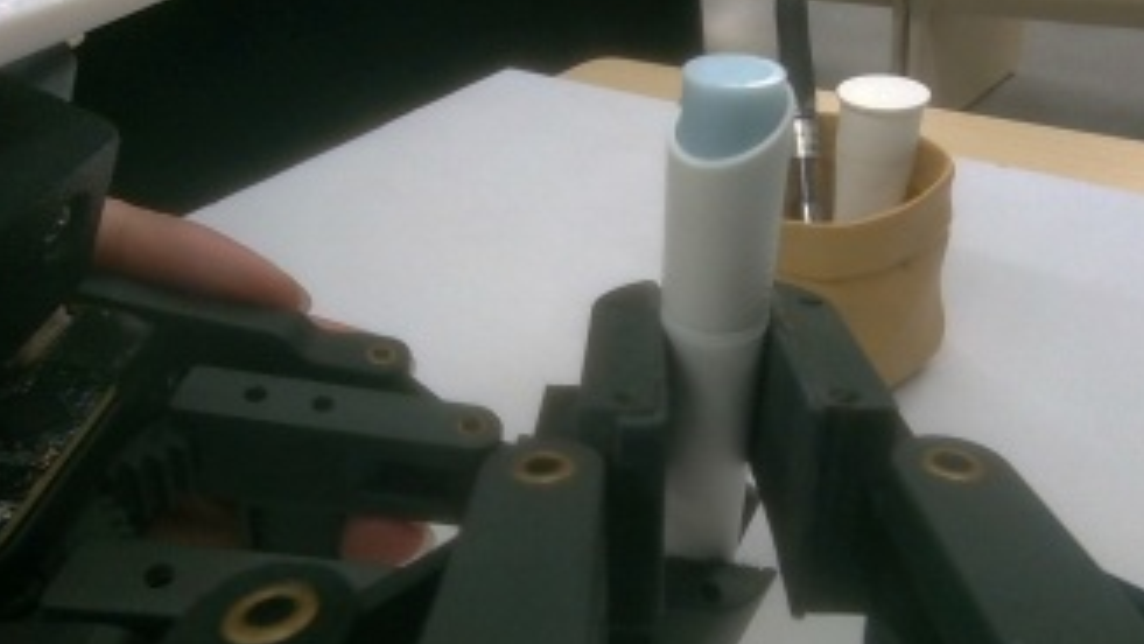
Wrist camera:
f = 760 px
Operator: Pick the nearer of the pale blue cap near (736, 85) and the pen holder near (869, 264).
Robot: Pretty sure it's the pale blue cap.
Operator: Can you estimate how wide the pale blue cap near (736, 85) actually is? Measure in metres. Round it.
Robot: Looks like 0.01 m.
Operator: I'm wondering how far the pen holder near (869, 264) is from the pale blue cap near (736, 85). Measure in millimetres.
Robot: Estimated: 157 mm.
